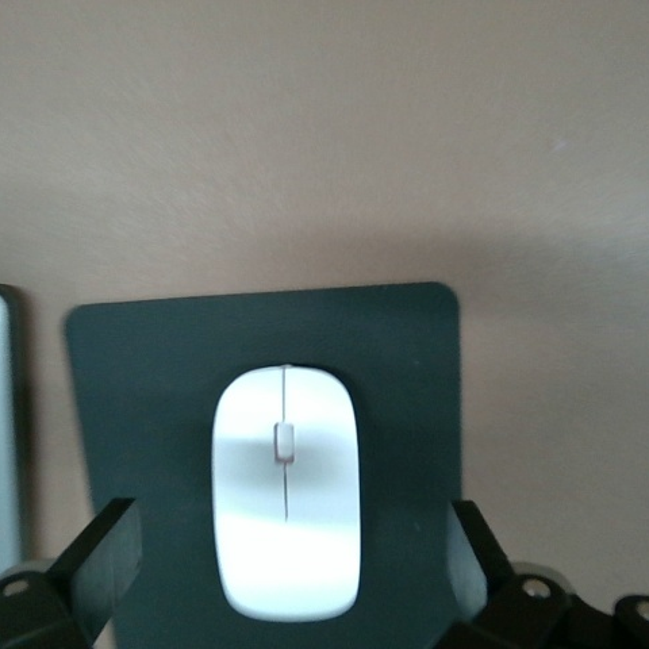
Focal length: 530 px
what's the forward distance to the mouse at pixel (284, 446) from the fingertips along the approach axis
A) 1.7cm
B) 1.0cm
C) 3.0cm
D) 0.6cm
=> C
